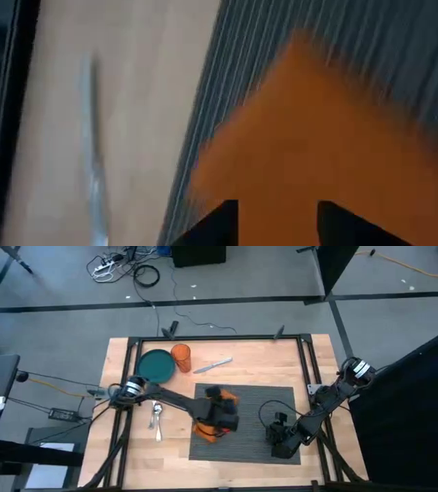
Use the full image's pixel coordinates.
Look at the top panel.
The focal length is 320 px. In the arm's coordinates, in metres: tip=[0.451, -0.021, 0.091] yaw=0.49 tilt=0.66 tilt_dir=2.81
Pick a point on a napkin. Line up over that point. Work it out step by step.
Napkin: pixel (353, 166)
Where the gripper would land: (334, 207)
Error right in the image ≈ 0.011 m
Error up in the image ≈ 0.023 m
Image right, in the arm's axes = (cos(yaw), sin(yaw)) = (cos(0.49), sin(0.49)) = (0.882, 0.471)
Image up, in the arm's axes = (-sin(yaw), cos(yaw)) = (-0.471, 0.882)
Move = error right × image right + error up × image up = 0.011 × (0.882, 0.471) + 0.023 × (-0.471, 0.882) = (-0.001, 0.025) m
Goal = tip + move = (0.451, -0.021) + (-0.001, 0.025) = (0.450, 0.004) m
Distance to move = √((-0.001)² + 0.025²) = 0.025 m
Lined up before moving (within 0.02 m)? 0.025 ≥ 0.02, so no
